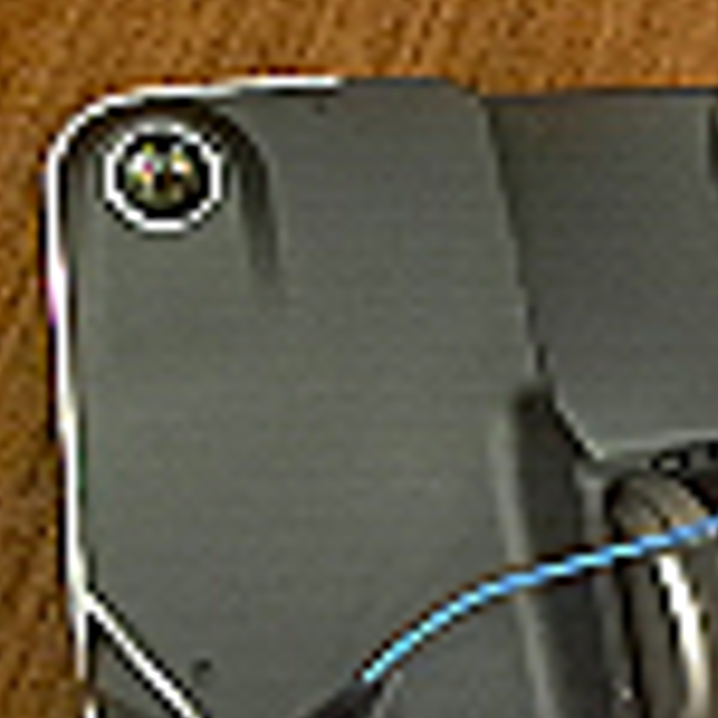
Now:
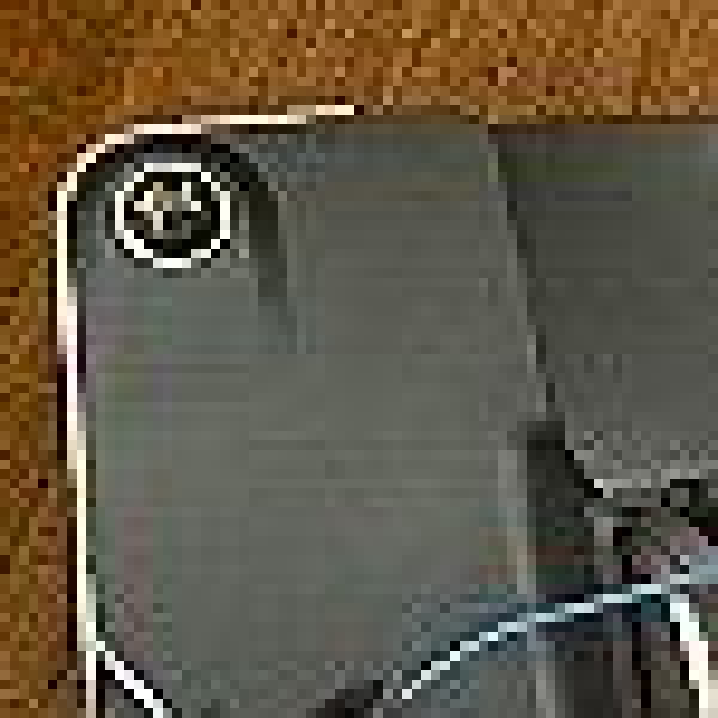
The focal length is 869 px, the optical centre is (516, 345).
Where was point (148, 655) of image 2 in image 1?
[138, 612]
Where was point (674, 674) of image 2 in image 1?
[665, 638]
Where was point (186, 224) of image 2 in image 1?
[175, 187]
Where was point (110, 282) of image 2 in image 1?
[100, 243]
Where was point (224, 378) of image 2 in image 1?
[215, 339]
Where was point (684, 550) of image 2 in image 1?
[674, 511]
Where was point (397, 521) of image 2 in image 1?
[387, 482]
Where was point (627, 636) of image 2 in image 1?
[617, 599]
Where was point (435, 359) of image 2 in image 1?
[426, 322]
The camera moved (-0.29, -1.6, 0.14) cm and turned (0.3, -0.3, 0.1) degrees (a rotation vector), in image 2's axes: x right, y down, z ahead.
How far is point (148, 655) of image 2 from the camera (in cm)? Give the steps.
Match in image 1: (138, 612)
Lens distortion: small
Corrected for the turn = (138, 612) rotated by (-0.3, 0.3, -0.1) degrees = (143, 617)
Disparity in y = 617 - 655 = -38 px
Pixels from centre = 617 - 345 = 272 px
Depth = (focal length * move down - pixels from centre * move ahead) / disparity = (869 * (-1.6) - 272 * 0.14) / (-38) = (-1390.4 - 38.08) / (-38) = -1428.48 / (-38) = 37.6 cm
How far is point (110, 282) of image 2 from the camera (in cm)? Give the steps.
Match in image 1: (100, 243)
Lens distortion: small
Corrected for the turn = (100, 243) rotated by (-0.3, 0.3, -0.1) degrees = (106, 249)
Disparity in y = 249 - 282 = -33 px
Pixels from centre = 249 - 345 = -96 px
Depth = (focal length * move down - pixels from centre * move ahead) / disparity = (869 * (-1.6) - (-96) * 0.14) / (-33) = (-1390.4 - (-13.44)) / (-33) = -1376.96 / (-33) = 41.7 cm
